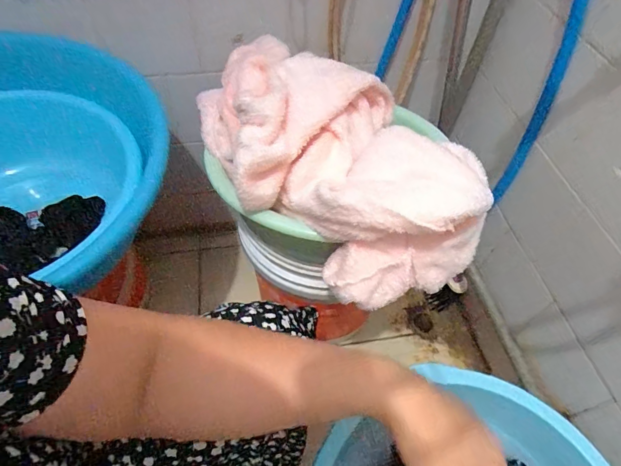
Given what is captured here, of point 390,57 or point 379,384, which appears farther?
point 390,57

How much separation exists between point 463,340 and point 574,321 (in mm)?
326

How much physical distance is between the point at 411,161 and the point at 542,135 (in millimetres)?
337

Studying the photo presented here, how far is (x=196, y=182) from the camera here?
0.889 meters

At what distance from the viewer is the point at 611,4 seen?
1.526ft

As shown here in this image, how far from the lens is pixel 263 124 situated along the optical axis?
1.416 feet

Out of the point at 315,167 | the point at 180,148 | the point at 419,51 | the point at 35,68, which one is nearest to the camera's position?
the point at 315,167

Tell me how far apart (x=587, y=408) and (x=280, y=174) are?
57.0cm

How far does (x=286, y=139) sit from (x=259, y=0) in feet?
1.064

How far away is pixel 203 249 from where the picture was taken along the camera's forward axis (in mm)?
1009

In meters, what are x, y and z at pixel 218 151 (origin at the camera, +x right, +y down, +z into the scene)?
(-0.123, -0.109, 0.522)

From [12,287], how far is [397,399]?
0.843ft

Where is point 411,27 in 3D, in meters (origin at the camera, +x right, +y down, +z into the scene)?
(0.172, -0.350, 0.668)

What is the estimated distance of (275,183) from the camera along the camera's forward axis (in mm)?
452

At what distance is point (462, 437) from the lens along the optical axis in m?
0.268

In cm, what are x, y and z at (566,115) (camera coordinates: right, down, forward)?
(36.1, -16.5, 55.3)

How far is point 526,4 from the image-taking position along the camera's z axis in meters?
0.636

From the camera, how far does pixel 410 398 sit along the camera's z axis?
0.904 feet

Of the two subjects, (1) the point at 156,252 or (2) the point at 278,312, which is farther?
(1) the point at 156,252

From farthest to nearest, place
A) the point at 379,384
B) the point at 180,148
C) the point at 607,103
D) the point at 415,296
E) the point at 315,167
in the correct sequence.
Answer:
the point at 415,296 > the point at 180,148 > the point at 607,103 > the point at 315,167 > the point at 379,384

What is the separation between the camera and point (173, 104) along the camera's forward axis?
28.38 inches

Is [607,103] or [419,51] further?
[419,51]

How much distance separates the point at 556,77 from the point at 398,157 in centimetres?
33.5
